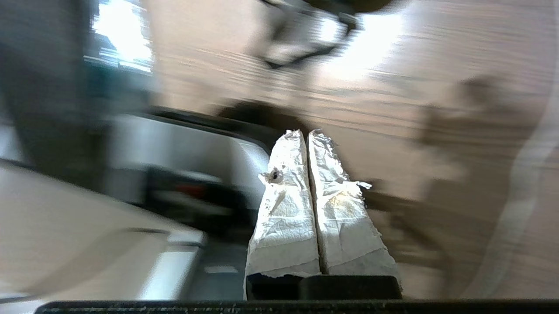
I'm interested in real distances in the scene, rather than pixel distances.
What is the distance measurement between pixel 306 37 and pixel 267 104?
17.0 cm

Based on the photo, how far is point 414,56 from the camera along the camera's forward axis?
1.661 ft

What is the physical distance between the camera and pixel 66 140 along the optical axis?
714mm

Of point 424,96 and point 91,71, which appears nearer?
point 424,96

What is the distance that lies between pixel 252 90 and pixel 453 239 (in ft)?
1.819

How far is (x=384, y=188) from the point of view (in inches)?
24.31

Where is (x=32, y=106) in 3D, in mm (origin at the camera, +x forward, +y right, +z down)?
(627, -563, -115)

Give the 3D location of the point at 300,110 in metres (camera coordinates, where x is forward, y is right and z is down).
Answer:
(0.627, 0.044, -0.106)

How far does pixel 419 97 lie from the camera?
1.728 feet

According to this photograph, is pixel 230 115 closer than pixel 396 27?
No

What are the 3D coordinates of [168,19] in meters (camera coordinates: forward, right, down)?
(0.676, -0.273, -0.336)

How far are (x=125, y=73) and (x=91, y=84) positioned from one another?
95 mm

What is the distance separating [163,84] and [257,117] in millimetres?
286

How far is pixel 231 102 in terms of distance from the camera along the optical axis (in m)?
0.690

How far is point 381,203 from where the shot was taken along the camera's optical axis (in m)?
0.633

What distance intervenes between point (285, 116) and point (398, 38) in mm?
274

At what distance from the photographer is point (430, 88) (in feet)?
1.687

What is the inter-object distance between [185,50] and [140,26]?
0.149 m

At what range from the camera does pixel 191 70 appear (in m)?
0.701

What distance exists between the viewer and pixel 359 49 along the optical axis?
1.763 feet
